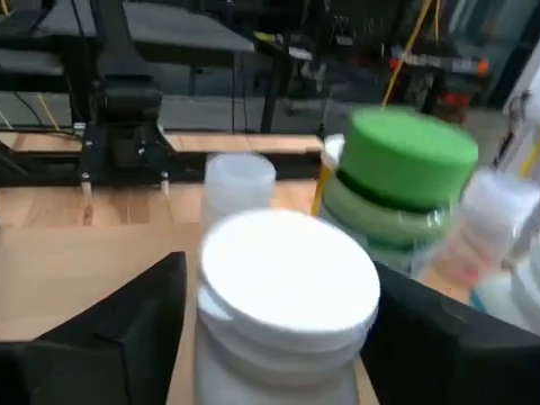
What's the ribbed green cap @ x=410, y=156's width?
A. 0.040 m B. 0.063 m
A. 0.040 m
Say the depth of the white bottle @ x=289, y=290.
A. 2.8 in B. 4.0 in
A. 2.8 in
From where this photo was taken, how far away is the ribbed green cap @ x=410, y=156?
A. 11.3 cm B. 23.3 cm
A. 11.3 cm
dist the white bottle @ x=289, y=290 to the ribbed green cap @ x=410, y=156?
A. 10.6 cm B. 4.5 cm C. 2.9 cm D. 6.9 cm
D. 6.9 cm
